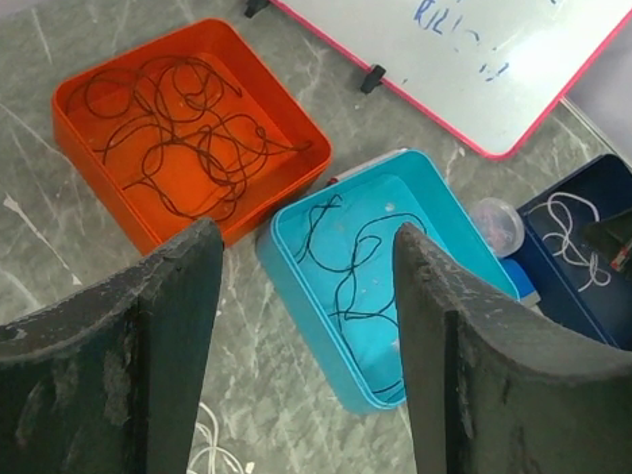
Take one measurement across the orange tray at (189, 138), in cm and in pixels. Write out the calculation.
Actual size ≈ 19.5 cm
Edges: (101, 199), (270, 70)
Size in the image = sqrt((270 - 101)^2 + (199 - 70)^2) = 213 px
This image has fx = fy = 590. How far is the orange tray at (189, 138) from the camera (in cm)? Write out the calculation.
Depth = focal length * actual size / size in the image = 590 * 19.5 / 213 = 54.0 cm
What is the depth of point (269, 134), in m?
0.586
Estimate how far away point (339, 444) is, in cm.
47.9
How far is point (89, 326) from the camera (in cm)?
8.0
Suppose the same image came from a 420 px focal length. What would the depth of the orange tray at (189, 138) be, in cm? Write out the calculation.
Depth = focal length * actual size / size in the image = 420 * 19.5 / 213 = 38.5 cm
